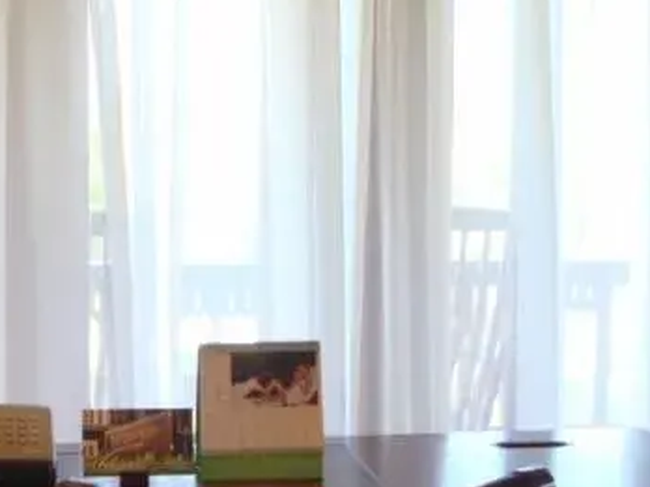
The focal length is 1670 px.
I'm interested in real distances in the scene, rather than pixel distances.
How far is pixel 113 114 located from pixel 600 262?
1.07 metres

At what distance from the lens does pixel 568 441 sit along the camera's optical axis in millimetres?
2678

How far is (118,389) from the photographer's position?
329cm

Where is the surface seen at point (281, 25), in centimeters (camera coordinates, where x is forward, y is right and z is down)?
(329, -9, -42)

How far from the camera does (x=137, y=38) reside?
3.24 meters

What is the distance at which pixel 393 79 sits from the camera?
335 cm

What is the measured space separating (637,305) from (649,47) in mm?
531

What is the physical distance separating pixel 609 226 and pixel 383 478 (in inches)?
50.8

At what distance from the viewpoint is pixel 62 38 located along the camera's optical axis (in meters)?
3.20

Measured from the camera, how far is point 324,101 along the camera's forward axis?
330cm

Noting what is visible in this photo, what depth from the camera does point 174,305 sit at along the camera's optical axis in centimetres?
330

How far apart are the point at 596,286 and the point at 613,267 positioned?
52 mm

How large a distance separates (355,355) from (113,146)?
2.13ft

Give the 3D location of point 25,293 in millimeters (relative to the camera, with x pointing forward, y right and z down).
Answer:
(3235, -584, 97)

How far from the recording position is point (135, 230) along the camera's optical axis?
328cm

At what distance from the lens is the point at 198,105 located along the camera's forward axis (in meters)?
3.29

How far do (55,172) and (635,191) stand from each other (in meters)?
1.20

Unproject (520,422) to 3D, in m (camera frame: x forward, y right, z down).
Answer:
(3.50, 0.41, 0.37)
